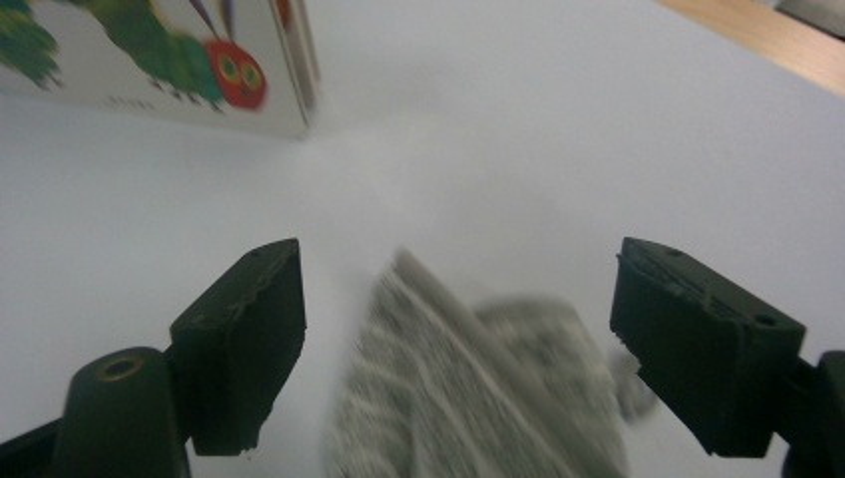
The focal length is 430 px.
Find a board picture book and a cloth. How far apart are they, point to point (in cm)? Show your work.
Board picture book: pixel (204, 62), depth: about 20.3 cm
Cloth: pixel (477, 397), depth: about 17.2 cm
Gap across the image: about 19.2 cm
Depth gap = 20.3 - 17.2 = 3.1 cm
Distance = sqrt(gap across the image^2 + depth gap^2) = sqrt(19.2^2 + 3.1^2) = 19.4 cm
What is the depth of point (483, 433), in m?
0.167
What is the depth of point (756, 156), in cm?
24.1
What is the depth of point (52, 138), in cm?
23.0
